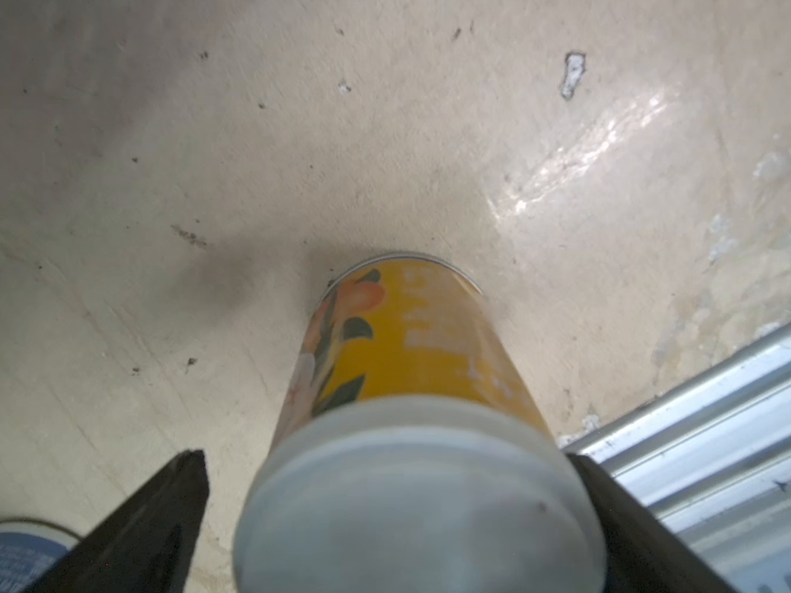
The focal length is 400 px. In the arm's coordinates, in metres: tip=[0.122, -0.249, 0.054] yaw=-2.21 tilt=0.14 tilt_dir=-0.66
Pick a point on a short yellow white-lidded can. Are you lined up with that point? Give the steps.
Short yellow white-lidded can: pixel (414, 347)
Where the gripper would land: (387, 363)
Offset right in the image ≈ 0.005 m
Offset up in the image ≈ 0.036 m
Image right, in the arm's axes = (cos(yaw), sin(yaw)) = (cos(-2.21), sin(-2.21)) = (-0.597, -0.803)
Image up, in the arm's axes = (-sin(yaw), cos(yaw)) = (0.803, -0.597)
Move = offset right · image right + offset up · image up = 0.005 · (-0.597, -0.803) + 0.036 · (0.803, -0.597) = (0.026, -0.026) m
Goal = tip + move = (0.122, -0.249) + (0.026, -0.026) = (0.148, -0.275) m
Distance to move = √(0.026² + (-0.026)²) = 0.037 m
Lined up (within 0.02 m)? 0.037 ≥ 0.02, so no
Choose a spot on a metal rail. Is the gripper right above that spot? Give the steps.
Metal rail: pixel (787, 397)
Where the gripper would land: (387, 363)
Offset right in the image ≈ 0.140 m
Offset up in the image ≈ -0.013 m
Image right, in the arm's axes = (cos(yaw), sin(yaw)) = (cos(-2.21), sin(-2.21)) = (-0.597, -0.803)
Image up, in the arm's axes = (-sin(yaw), cos(yaw)) = (0.803, -0.597)
Move = offset right · image right + offset up · image up = 0.140 · (-0.597, -0.803) + (-0.013) · (0.803, -0.597) = (-0.094, -0.105) m
Goal = tip + move = (0.122, -0.249) + (-0.094, -0.105) = (0.028, -0.354) m
Distance to move = √((-0.094)² + (-0.105)²) = 0.141 m
Lined up (within 0.02 m)? 0.141 ≥ 0.02, so no
